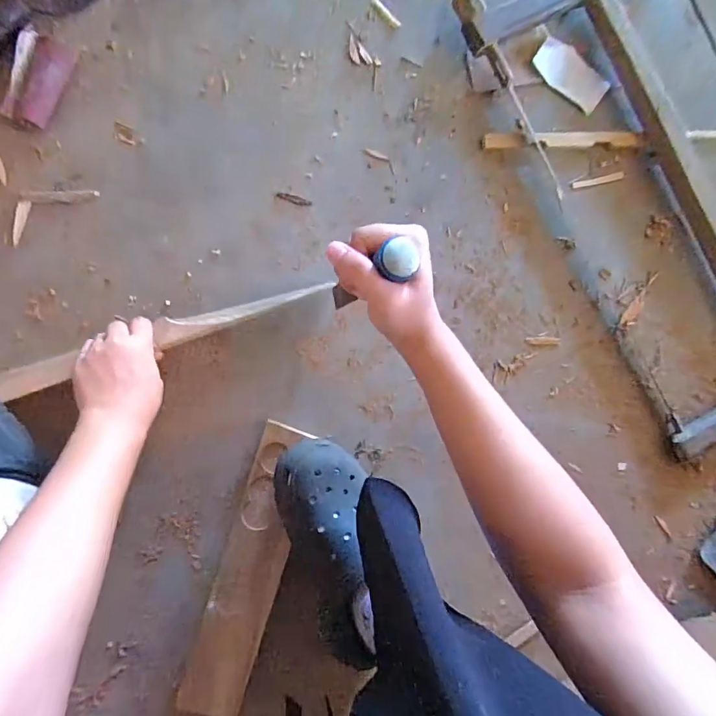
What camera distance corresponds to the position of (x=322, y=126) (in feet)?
1.773

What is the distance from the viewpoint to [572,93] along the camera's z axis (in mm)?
566

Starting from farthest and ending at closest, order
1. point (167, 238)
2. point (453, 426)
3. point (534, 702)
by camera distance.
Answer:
point (167, 238)
point (453, 426)
point (534, 702)

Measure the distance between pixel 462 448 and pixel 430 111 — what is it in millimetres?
422

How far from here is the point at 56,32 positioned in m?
0.501

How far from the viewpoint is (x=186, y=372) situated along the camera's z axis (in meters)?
0.531

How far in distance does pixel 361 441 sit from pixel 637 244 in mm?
432

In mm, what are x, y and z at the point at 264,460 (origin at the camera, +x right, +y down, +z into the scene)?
(-106, 115, 513)

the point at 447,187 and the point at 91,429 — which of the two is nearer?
the point at 91,429

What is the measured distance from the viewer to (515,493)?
1.085 ft

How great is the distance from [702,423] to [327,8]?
683 mm

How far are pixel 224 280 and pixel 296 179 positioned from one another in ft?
0.485

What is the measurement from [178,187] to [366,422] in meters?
0.354

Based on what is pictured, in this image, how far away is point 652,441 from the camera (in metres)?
0.570

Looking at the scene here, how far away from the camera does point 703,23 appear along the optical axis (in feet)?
1.867

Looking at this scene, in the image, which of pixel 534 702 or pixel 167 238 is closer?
pixel 534 702

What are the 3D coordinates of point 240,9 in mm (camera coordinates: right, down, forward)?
(-136, -406, 531)

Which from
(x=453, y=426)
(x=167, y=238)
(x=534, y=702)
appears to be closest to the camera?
(x=534, y=702)

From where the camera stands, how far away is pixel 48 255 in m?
0.516

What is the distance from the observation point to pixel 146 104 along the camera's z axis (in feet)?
1.709

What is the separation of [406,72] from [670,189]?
36.2cm

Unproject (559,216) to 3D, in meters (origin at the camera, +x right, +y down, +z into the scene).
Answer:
(0.254, -0.178, 0.575)
